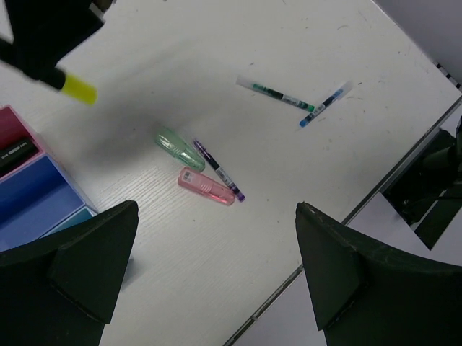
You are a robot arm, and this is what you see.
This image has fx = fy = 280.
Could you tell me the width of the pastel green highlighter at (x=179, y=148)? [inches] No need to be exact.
1

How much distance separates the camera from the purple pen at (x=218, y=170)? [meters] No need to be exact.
0.42

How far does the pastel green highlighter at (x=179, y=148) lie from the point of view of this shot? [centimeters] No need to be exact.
41

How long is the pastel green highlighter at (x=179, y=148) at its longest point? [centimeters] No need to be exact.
9

